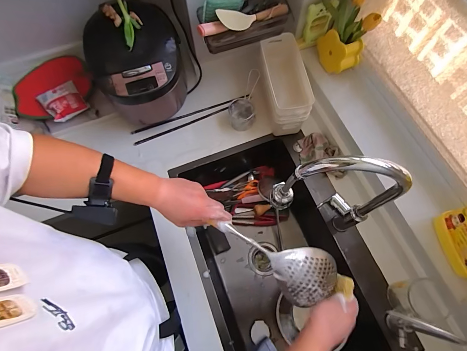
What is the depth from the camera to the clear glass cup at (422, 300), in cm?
61.9
